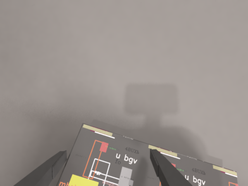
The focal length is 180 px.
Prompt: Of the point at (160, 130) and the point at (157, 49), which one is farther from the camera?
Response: the point at (157, 49)

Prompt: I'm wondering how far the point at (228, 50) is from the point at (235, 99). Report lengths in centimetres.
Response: 10.1 centimetres

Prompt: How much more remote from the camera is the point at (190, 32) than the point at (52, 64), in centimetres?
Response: 9.2 centimetres

